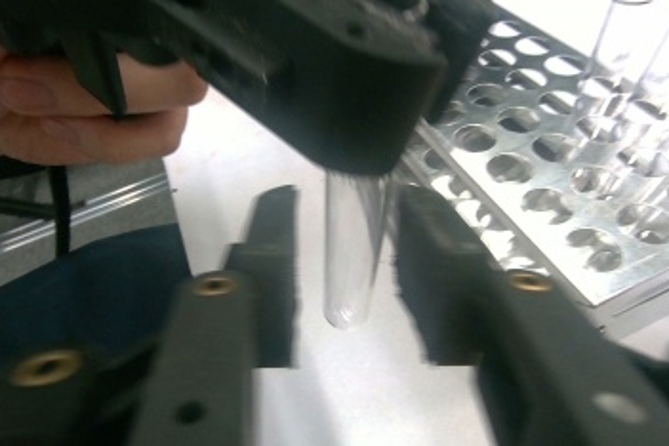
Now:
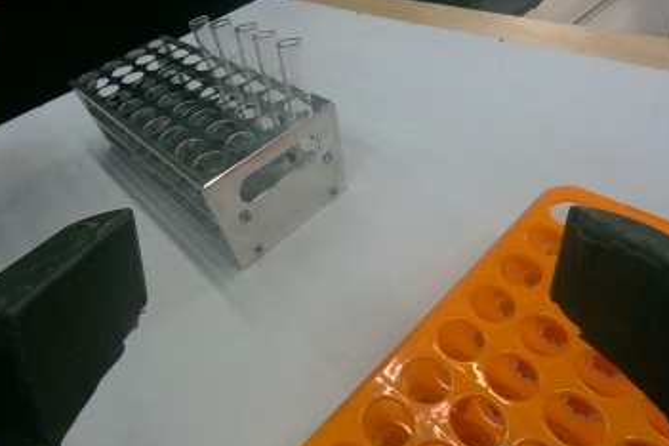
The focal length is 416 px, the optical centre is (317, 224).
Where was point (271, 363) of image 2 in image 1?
out of view
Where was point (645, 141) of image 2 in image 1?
out of view
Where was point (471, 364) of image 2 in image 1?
out of view
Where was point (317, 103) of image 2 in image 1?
out of view
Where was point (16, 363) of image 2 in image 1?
on the gripper
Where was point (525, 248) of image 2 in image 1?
out of view
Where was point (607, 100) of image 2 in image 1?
out of view
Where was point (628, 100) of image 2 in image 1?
out of view
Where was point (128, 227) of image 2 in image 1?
on the gripper
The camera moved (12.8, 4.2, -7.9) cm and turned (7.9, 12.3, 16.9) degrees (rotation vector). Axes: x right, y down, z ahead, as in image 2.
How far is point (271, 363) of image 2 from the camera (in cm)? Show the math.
In image 1: out of view, so can't triangulate
Estimated depth ≈ 22.8 cm
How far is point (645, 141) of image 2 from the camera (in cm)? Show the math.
In image 1: out of view, so can't triangulate
Estimated depth ≈ 29.2 cm
